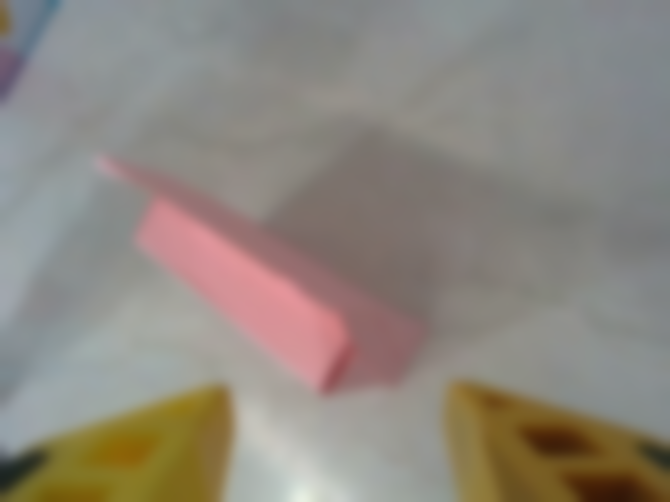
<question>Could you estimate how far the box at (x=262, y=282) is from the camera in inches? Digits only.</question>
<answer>7.5</answer>
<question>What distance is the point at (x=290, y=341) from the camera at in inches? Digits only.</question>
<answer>7.1</answer>
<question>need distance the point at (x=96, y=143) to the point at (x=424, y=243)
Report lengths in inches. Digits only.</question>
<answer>14.9</answer>
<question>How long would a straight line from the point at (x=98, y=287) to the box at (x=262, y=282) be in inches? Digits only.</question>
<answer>11.0</answer>
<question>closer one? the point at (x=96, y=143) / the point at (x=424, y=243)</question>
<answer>point at (x=424, y=243)</answer>
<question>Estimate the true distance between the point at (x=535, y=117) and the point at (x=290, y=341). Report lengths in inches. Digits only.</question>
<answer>8.3</answer>
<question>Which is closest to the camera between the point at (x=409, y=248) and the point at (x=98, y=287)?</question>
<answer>point at (x=409, y=248)</answer>
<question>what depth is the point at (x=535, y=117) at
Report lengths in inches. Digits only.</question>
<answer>10.2</answer>
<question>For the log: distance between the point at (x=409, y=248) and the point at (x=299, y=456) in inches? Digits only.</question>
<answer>6.2</answer>
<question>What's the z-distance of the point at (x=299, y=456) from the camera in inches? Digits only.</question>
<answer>10.8</answer>
